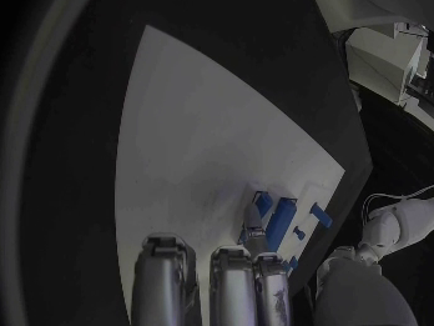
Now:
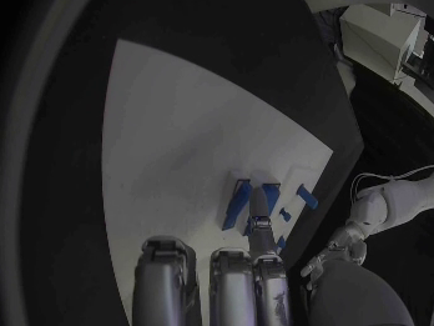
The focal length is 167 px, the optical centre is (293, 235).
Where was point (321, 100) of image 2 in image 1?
[335, 116]
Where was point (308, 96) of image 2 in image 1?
[323, 111]
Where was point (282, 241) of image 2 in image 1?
[294, 261]
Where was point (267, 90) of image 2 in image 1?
[286, 101]
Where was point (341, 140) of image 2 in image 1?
[352, 159]
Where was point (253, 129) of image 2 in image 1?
[271, 139]
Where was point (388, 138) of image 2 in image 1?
[395, 159]
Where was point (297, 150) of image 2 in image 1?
[312, 166]
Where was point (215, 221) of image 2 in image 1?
[230, 235]
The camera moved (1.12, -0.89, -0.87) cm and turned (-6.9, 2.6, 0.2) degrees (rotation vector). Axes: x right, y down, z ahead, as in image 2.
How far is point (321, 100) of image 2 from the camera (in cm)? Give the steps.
Match in image 1: (335, 116)
Lens distortion: too large to triangulate
Depth ≈ 21.7 cm
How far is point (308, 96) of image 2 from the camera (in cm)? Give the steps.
Match in image 1: (323, 111)
Lens distortion: too large to triangulate
Depth ≈ 19.0 cm
